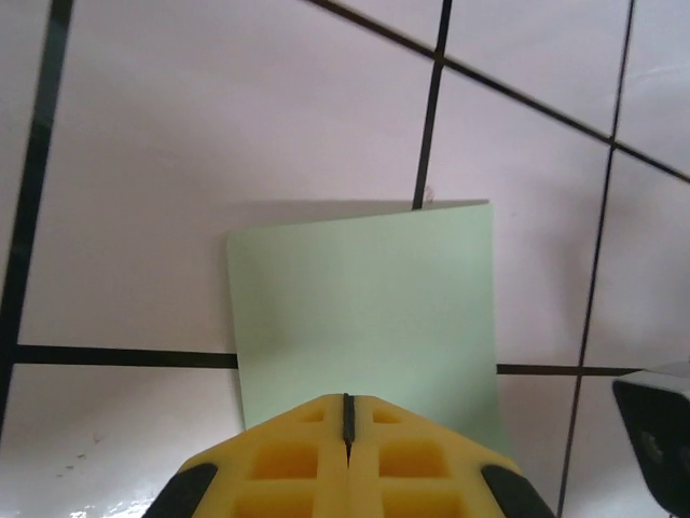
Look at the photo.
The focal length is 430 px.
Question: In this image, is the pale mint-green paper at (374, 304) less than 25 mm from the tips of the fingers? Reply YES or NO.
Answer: NO

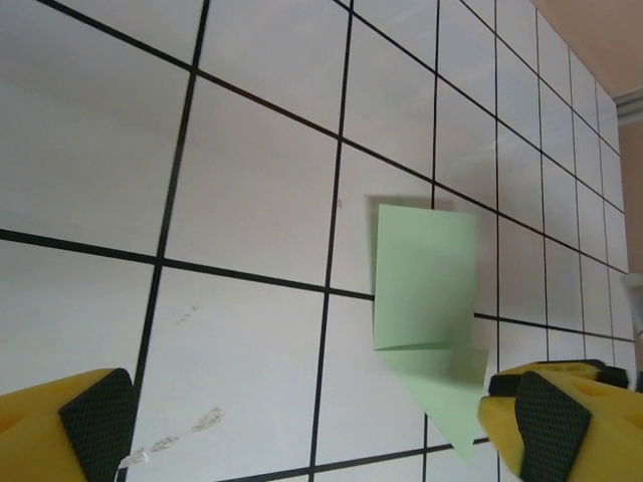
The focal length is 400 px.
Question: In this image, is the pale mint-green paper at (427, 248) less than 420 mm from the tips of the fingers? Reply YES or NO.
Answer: YES

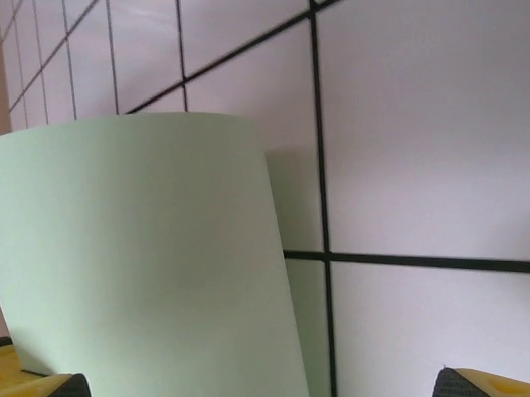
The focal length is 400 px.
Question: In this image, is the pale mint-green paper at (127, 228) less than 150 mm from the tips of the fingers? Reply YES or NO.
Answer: YES

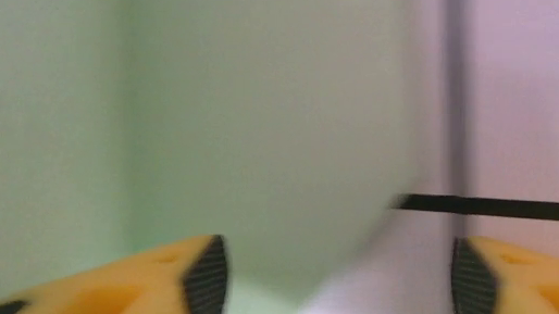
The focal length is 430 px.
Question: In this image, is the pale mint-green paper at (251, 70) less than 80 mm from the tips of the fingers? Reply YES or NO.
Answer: YES

